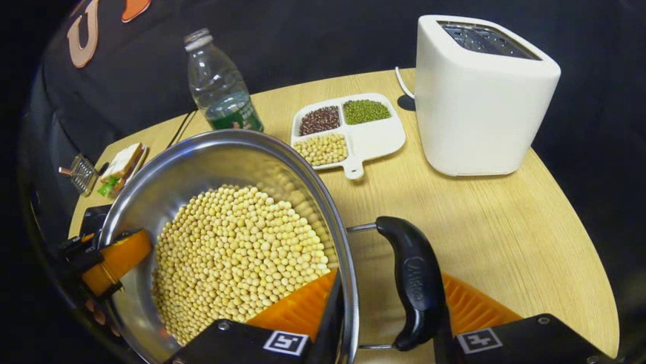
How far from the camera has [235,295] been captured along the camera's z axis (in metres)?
0.186

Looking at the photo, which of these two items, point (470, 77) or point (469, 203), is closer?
point (470, 77)

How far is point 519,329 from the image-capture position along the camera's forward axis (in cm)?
5.1

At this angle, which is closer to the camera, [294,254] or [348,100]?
[294,254]

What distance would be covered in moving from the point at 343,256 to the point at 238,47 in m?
0.488

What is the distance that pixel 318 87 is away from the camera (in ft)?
1.339

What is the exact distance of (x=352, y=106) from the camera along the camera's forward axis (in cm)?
31.5

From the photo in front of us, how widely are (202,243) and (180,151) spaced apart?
4.14 inches

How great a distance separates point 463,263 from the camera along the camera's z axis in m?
0.159

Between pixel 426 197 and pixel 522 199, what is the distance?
0.323 ft

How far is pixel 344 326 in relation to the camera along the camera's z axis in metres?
0.096

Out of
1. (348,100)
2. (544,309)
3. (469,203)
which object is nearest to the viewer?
(544,309)

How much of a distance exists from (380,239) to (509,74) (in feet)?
0.578

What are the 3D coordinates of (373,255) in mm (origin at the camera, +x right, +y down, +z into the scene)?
(39, 69, 190)

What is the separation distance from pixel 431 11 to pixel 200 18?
45.2 cm

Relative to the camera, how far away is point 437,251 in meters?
0.173

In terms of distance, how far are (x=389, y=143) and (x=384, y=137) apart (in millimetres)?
11

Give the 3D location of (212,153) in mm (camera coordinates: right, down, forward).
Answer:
(-112, -29, 225)

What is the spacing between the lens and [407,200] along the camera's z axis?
21.3 centimetres

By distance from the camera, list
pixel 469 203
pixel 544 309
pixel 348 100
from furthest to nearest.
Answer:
pixel 348 100
pixel 469 203
pixel 544 309

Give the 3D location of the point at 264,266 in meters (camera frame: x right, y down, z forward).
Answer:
(-0.053, 0.082, 0.196)

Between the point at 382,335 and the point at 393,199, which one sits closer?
the point at 382,335

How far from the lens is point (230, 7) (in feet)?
1.077
